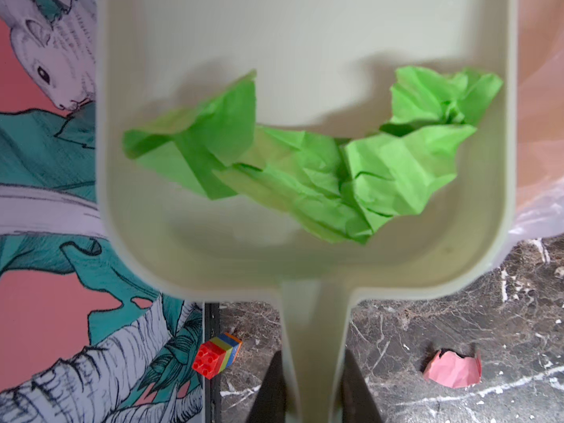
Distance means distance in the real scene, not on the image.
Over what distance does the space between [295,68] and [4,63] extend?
338 mm

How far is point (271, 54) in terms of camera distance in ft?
0.302

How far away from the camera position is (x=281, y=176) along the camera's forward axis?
0.090 m

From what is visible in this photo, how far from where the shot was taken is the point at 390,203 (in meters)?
0.087

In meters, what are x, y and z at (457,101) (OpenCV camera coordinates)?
(0.054, -0.031, 0.076)

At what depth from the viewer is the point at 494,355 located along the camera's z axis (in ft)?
1.042

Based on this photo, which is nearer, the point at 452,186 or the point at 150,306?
the point at 452,186

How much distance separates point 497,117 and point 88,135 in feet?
1.349

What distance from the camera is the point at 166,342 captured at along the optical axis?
1.397ft

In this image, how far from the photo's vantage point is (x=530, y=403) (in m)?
0.298

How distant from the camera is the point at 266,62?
0.093 metres

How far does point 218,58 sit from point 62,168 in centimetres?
31.0

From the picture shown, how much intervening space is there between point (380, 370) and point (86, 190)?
1.420 ft

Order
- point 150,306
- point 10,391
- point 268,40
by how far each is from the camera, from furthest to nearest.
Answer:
point 150,306 → point 10,391 → point 268,40

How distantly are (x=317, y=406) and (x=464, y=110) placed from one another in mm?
92

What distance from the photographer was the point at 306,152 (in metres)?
0.088

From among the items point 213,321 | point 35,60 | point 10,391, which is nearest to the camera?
point 10,391

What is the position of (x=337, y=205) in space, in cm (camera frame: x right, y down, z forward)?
(2.0, -0.2, 9.1)

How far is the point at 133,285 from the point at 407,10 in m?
0.414

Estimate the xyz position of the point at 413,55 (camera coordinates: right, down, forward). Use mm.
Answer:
(45, -50, 86)

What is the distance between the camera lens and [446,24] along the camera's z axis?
0.273 ft

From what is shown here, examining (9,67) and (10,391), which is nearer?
(10,391)
